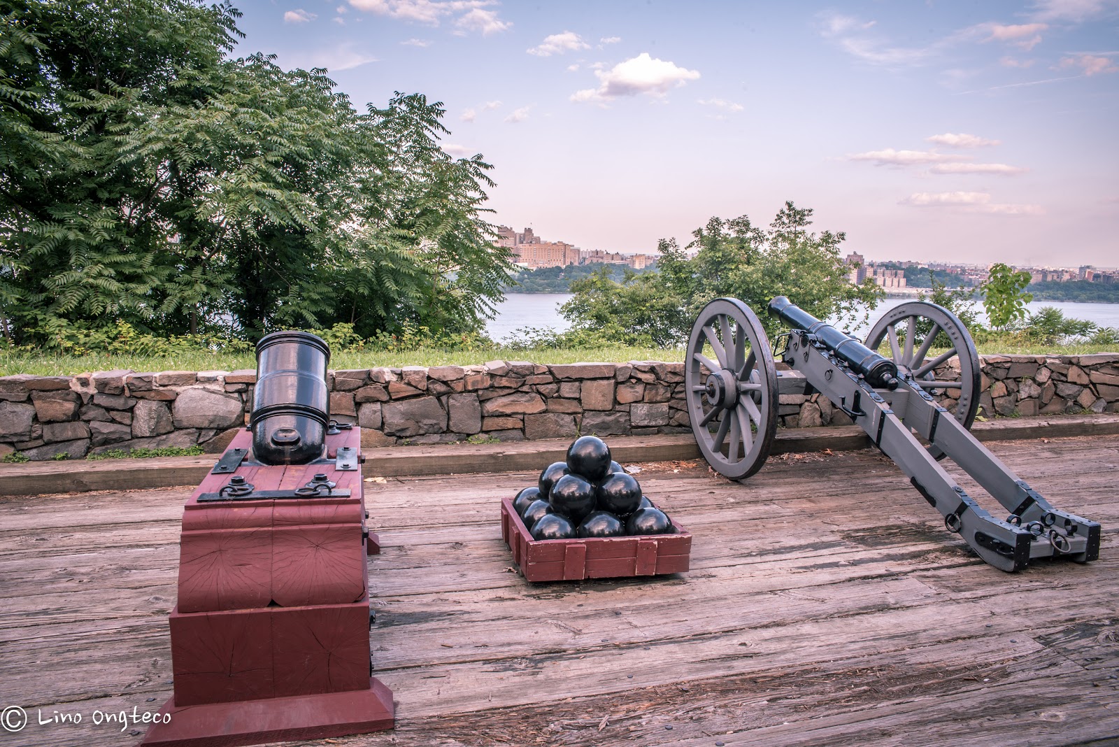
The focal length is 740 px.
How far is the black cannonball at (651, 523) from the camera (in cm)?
350.4
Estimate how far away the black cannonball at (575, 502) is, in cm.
348.0
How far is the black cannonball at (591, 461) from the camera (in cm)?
356.8
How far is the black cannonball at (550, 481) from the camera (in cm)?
368.2
